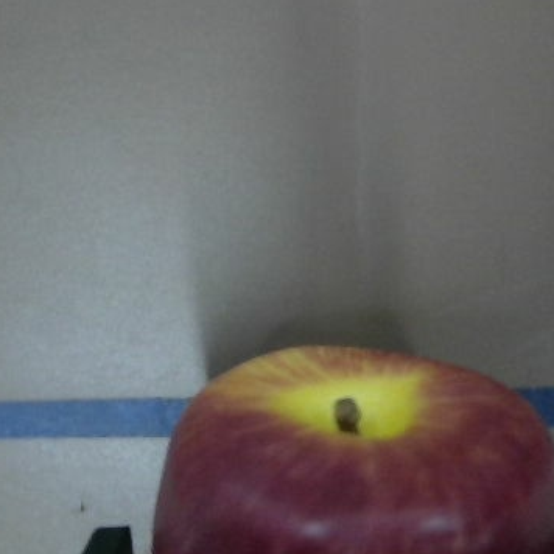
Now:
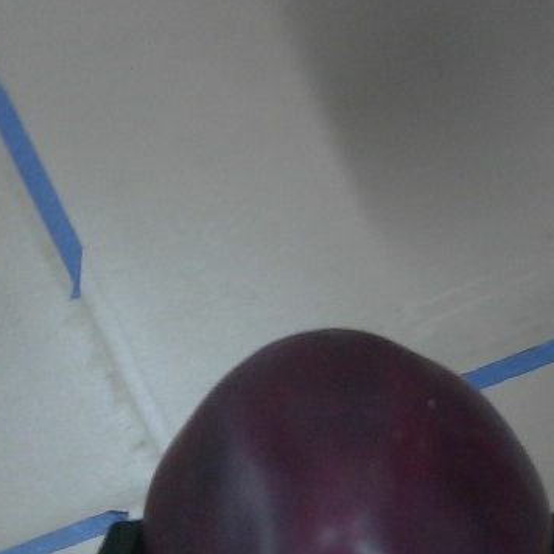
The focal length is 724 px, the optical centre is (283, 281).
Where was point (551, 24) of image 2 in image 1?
out of view
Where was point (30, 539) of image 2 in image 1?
[31, 400]
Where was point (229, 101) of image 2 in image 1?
out of view
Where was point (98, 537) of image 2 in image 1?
[152, 441]
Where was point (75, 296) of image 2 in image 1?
out of view
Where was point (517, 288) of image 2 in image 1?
out of view
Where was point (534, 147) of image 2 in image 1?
out of view
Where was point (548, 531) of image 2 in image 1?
on the gripper
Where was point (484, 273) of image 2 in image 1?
out of view
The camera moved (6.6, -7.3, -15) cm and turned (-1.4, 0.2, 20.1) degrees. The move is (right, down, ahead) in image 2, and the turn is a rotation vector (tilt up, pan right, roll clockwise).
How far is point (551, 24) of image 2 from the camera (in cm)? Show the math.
Same point in image 1: out of view, so can't triangulate
Depth by eye ≈ 26.9 cm
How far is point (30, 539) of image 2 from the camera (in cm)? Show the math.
Same point in image 1: (31, 400)
Lens distortion: small
Corrected for the turn = (31, 400) rotated by (1.4, -0.2, -20.1) degrees = (82, 462)
Shift in y = 462 − 539 = -77 px
Pixels from centre = 462 − 281 = 181 px
Depth = (focal length × move down − pixels from centre × move ahead) / shift = (724 × (-7.3) − 181 × (-15)) / (-77) = (-5285.2 − (-2715)) / (-77) = -2570.2 / (-77) = 33.4 cm
